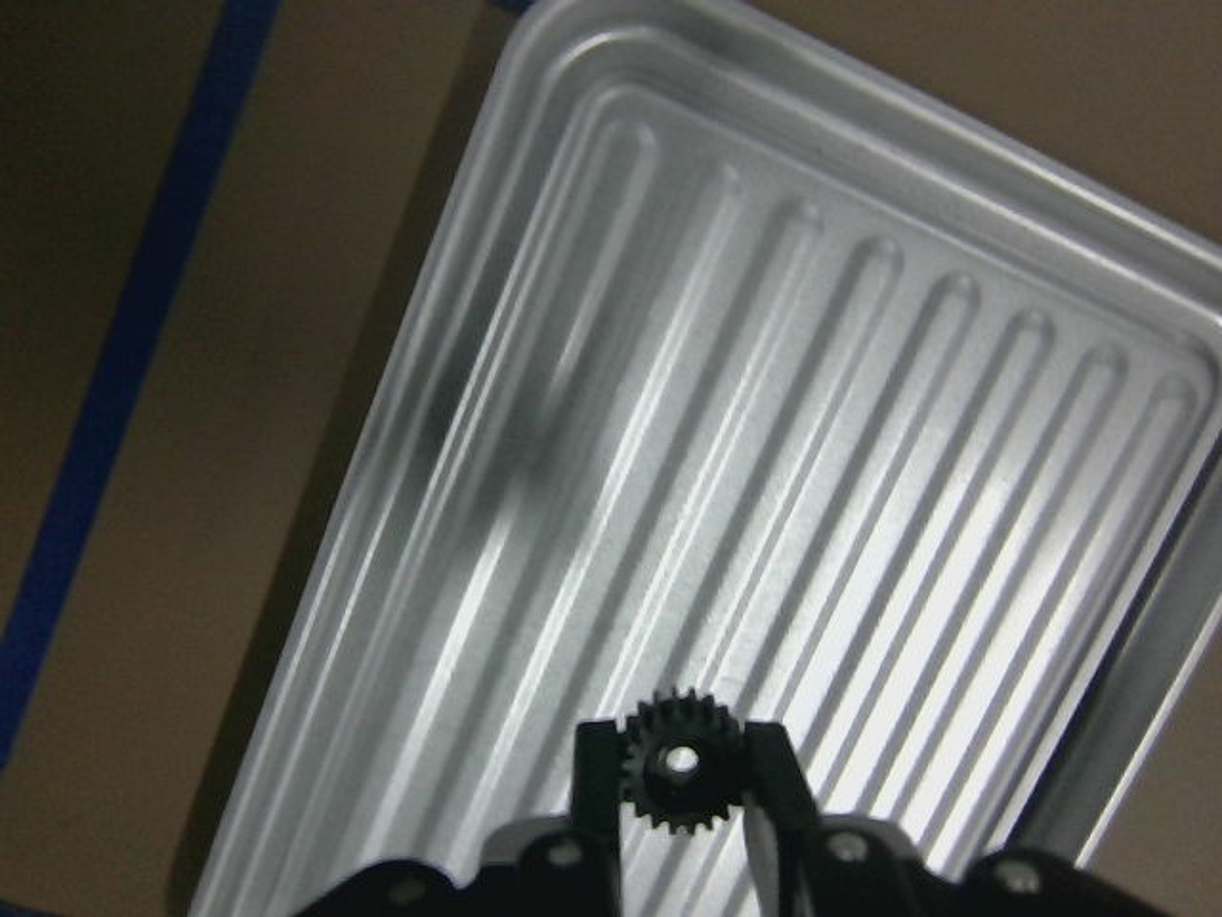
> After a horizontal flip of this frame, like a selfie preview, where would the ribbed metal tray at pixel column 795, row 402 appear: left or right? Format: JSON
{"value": "left"}
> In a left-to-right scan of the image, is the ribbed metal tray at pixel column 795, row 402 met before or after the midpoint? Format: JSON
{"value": "after"}
